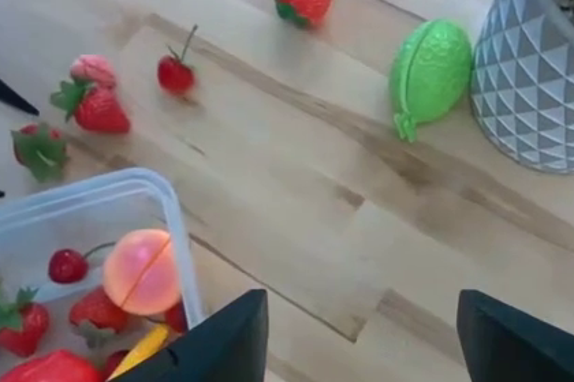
Comparing the orange round fruit at (x=141, y=274) and the green fruit at (x=431, y=71), the object at the greater distance from the gripper's fingertips is the green fruit.
The red fruit at (x=56, y=377) sits, compared with the green fruit at (x=431, y=71), to the left in the photo.
The answer for where the green fruit at (x=431, y=71) is vertically in the image relative to the red fruit at (x=56, y=377) is up.
